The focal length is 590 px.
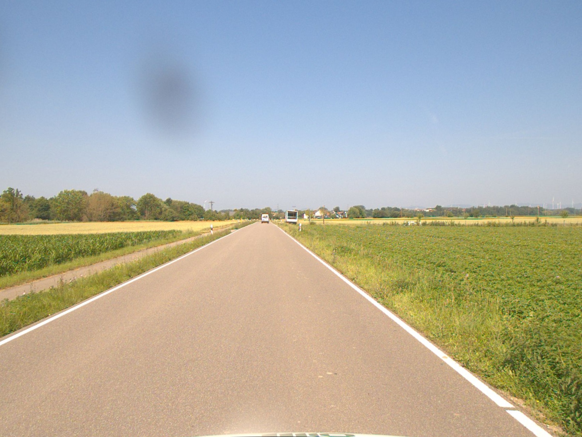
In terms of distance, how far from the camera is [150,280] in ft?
50.7

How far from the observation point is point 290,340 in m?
7.41

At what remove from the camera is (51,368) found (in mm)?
6164

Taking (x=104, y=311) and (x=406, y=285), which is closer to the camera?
(x=104, y=311)

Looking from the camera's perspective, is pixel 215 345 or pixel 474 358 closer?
pixel 474 358

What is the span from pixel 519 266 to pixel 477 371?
48.4ft

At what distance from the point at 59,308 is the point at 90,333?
9.25 ft

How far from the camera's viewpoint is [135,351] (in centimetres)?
682

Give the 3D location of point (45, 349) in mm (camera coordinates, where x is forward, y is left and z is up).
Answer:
(7274, 3068, -1555)

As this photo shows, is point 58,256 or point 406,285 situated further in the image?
point 58,256

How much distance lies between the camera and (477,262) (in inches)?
838

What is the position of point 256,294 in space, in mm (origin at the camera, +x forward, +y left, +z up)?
(11738, 682, -1440)

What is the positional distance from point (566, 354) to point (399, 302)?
506cm

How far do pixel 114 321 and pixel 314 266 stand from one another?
398 inches

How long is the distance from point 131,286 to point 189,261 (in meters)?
7.77

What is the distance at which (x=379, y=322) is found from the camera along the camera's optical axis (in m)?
8.72

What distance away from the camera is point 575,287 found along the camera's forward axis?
1437 centimetres

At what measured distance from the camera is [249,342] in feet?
23.7

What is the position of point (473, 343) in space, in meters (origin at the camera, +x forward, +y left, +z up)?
(6.92, -2.12, -1.39)

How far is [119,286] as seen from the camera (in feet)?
46.1

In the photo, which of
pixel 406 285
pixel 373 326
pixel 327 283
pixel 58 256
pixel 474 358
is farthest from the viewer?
pixel 58 256

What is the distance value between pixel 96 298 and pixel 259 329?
17.8 ft

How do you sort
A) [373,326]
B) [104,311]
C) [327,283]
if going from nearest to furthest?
[373,326], [104,311], [327,283]
